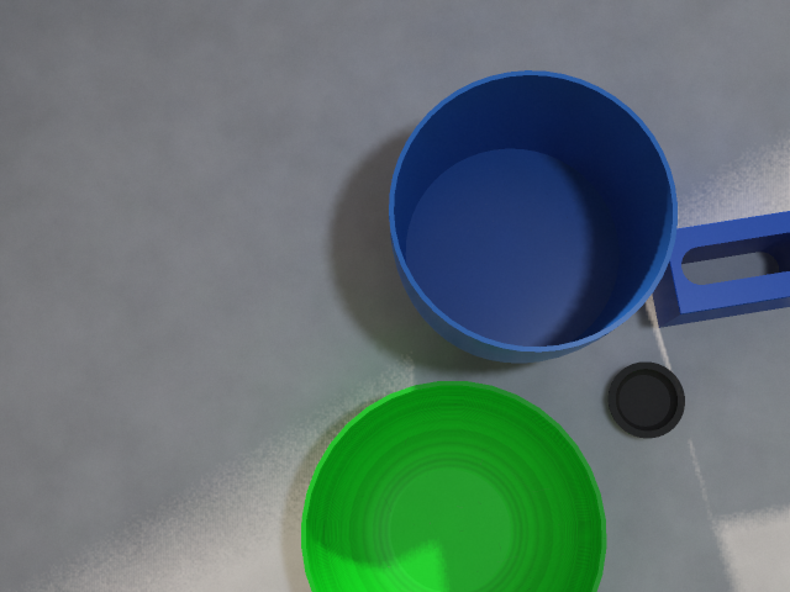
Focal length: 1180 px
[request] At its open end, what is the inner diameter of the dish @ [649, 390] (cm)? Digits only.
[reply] 4
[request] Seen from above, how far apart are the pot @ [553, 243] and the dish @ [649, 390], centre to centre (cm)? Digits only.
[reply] 13
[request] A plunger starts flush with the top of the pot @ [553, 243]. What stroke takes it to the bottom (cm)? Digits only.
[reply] 13
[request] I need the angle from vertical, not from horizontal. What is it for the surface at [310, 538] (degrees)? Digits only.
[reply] 28
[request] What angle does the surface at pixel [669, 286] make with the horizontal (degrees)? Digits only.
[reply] 89
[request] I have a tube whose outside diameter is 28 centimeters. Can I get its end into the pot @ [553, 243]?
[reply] No
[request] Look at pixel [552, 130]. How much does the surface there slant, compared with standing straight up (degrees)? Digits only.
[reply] 5
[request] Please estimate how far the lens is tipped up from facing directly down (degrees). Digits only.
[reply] 9
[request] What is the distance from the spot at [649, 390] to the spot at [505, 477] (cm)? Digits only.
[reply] 11
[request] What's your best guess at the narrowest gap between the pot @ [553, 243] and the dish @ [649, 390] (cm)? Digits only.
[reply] 3
